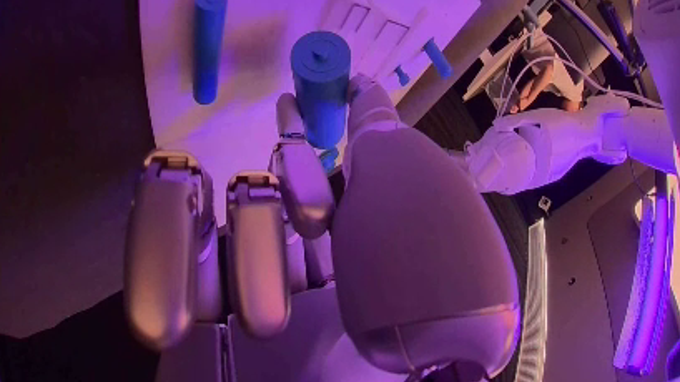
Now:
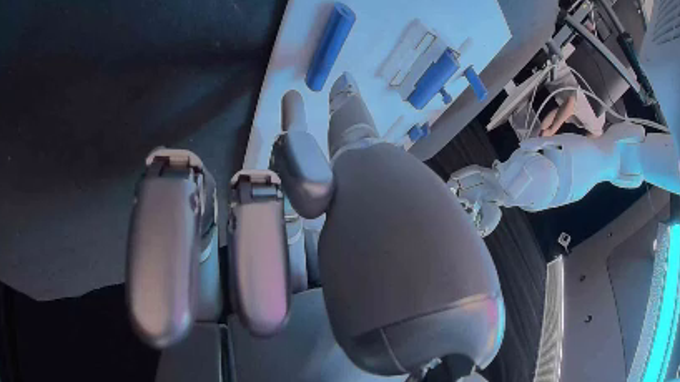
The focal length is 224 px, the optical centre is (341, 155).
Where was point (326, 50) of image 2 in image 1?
[199, 52]
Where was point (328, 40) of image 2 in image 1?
[198, 40]
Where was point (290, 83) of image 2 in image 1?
[180, 95]
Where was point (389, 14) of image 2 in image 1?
out of view
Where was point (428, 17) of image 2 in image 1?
out of view
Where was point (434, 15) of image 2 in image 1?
out of view
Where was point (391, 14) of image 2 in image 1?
out of view
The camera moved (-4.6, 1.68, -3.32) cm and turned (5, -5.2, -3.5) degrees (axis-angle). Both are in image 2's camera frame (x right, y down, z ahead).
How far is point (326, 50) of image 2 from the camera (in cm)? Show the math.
In image 1: (199, 52)
Lens distortion: too large to triangulate
Depth by eye ≈ 12.9 cm
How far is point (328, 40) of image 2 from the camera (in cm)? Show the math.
In image 1: (198, 40)
Lens distortion: too large to triangulate
Depth by eye ≈ 12.5 cm
